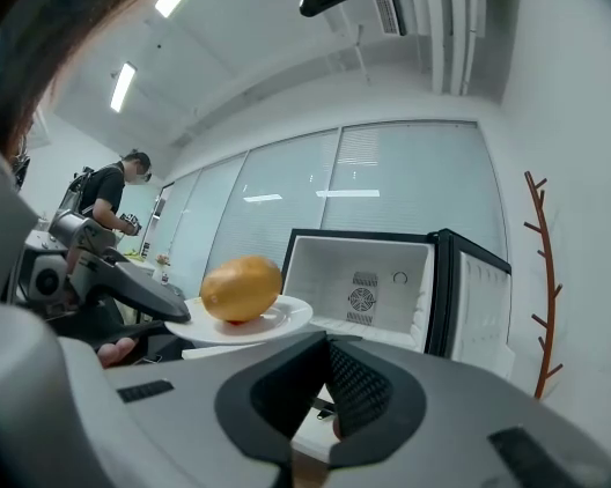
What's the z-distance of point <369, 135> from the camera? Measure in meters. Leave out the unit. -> 1.129
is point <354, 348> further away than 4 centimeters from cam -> Yep.
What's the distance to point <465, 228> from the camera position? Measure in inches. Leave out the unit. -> 26.4
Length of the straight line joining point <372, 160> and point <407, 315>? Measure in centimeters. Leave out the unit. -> 99.1
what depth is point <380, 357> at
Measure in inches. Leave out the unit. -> 2.7
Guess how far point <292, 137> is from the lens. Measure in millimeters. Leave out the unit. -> 1532
